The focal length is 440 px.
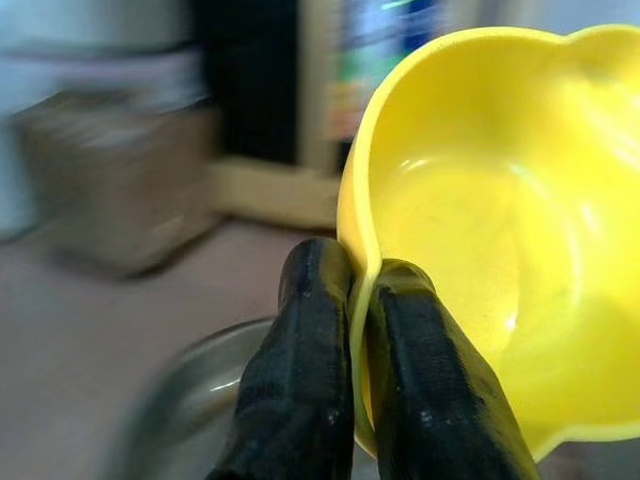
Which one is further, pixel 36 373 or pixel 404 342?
pixel 36 373

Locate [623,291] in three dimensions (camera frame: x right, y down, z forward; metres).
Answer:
(0.104, 0.018, 0.144)

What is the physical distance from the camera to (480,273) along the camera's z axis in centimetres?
14.7

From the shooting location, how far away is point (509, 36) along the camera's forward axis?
12.3cm

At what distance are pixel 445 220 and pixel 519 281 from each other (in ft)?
0.12

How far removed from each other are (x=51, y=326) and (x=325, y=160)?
8.26 inches

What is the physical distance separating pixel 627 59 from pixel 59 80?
27.9 cm

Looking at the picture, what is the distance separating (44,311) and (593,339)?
0.942 ft

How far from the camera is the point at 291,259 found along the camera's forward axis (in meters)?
0.09

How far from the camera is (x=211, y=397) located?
0.21m

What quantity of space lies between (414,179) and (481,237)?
0.03m

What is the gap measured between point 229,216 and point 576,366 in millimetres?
298

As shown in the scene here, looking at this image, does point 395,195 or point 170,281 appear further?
point 170,281

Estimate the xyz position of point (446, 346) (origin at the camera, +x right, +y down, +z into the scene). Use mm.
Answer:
(19, 16, 63)

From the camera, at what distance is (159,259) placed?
1.002 feet

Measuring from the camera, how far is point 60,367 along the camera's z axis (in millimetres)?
226

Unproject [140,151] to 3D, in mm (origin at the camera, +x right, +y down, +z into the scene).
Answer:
(-111, -55, 264)

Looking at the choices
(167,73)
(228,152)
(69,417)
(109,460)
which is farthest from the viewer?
(228,152)

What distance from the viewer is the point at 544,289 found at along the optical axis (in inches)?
5.89

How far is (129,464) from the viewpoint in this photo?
0.570 feet

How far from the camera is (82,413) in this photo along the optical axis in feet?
0.66

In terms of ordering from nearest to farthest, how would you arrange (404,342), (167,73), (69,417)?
(404,342) < (69,417) < (167,73)

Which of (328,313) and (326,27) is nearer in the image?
(328,313)
